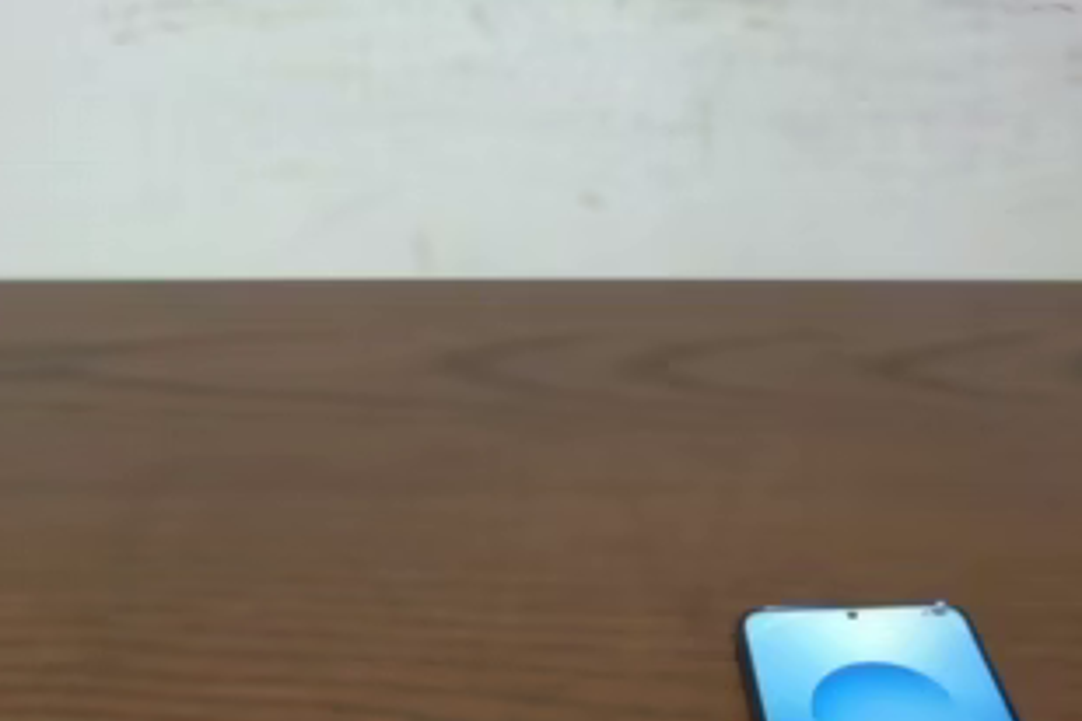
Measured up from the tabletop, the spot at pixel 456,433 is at 0.0 inches.
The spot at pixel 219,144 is 2.9 inches above the tabletop.
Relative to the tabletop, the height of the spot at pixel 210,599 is 0.0 inches.
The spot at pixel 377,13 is 5.3 inches above the tabletop.
